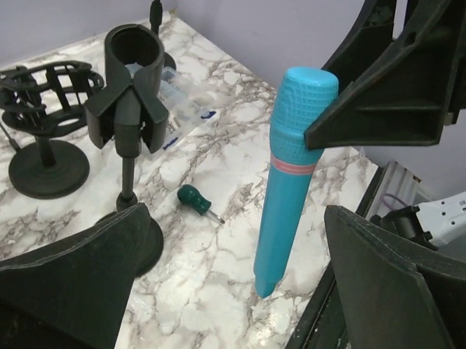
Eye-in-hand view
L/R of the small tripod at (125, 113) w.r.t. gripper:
left
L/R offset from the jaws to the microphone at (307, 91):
right: 1.6 in
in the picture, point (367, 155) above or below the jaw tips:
above
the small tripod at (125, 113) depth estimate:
8.1 in
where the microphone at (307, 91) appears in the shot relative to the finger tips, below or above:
above
